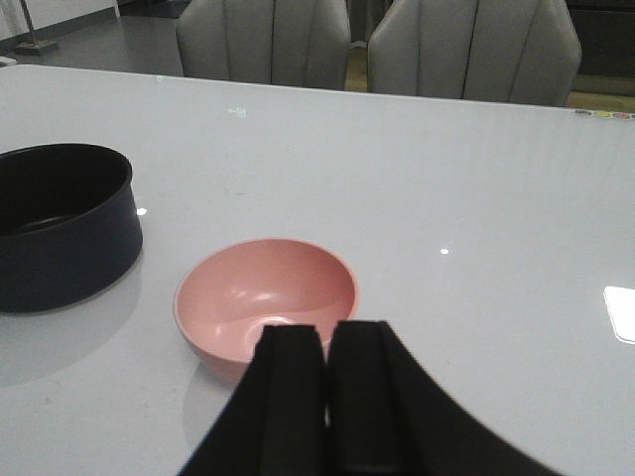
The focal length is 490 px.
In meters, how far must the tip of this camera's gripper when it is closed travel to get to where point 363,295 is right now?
0.327

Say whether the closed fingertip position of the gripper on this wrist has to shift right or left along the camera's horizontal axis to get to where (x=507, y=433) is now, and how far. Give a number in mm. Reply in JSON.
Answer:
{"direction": "right", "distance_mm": 125}

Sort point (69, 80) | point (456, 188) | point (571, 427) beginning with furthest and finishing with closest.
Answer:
point (69, 80)
point (456, 188)
point (571, 427)

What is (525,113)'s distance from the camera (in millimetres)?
795

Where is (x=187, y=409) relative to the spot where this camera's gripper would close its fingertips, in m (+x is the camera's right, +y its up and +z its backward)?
(-0.092, -0.095, -0.226)

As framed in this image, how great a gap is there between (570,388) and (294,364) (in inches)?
13.27

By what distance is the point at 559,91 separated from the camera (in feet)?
3.492

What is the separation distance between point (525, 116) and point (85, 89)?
76.6 cm

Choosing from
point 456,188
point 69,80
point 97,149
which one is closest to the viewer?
point 97,149

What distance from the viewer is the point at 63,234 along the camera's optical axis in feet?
1.266

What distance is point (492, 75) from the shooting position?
1.175m

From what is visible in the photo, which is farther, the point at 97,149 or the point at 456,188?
the point at 456,188

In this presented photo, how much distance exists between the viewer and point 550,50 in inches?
41.92

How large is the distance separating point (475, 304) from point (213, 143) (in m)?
0.443

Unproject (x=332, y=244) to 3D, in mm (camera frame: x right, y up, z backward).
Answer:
(19, -19, -502)

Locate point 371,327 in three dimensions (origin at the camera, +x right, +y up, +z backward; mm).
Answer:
(13, -22, -108)

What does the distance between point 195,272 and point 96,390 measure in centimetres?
10.8

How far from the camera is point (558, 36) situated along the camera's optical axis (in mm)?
1048

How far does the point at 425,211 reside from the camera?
0.553 m

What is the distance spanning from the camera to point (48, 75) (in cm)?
96.7

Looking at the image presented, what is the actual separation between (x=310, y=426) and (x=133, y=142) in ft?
2.305

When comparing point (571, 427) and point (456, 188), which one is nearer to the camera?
point (571, 427)

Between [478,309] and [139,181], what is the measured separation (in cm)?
42.5

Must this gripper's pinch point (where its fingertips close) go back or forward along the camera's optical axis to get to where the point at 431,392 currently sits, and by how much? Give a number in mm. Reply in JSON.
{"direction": "back", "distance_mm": 32}

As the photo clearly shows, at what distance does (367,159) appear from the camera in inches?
26.16

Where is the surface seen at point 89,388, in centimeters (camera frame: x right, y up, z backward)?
(-16.4, -11.8, -35.8)

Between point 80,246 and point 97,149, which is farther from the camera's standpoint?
point 97,149
